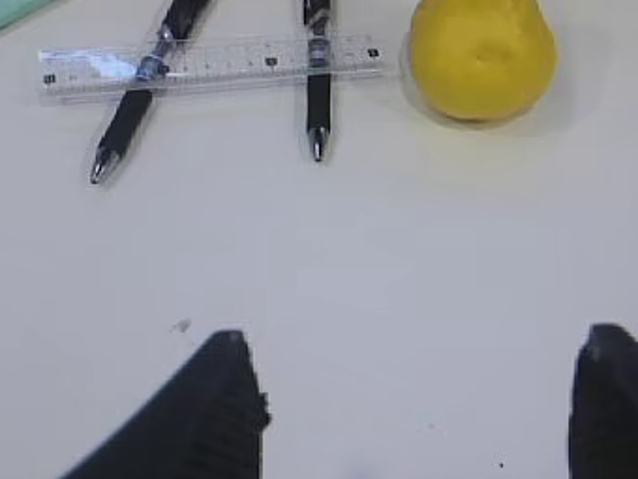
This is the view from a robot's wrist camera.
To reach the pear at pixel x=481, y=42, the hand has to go right.
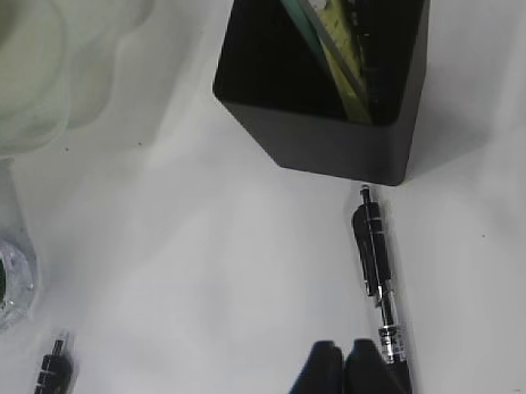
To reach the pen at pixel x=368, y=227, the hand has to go right.
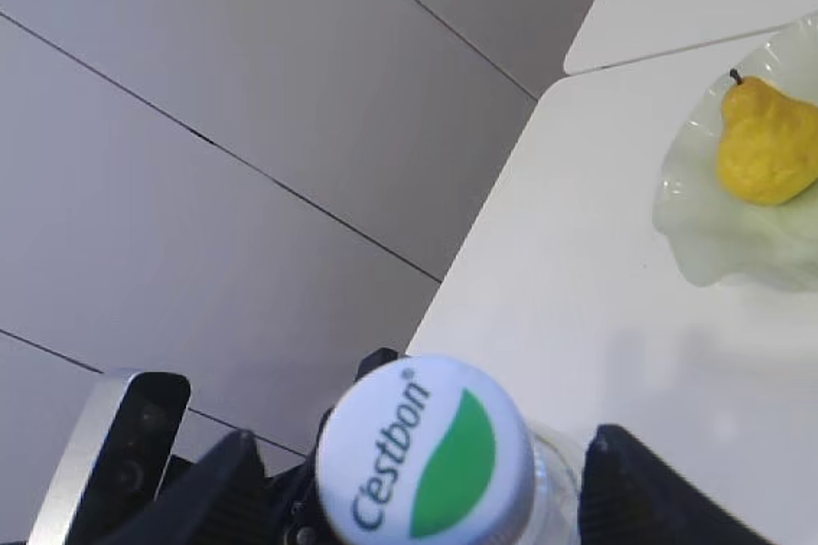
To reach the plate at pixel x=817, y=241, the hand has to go right.
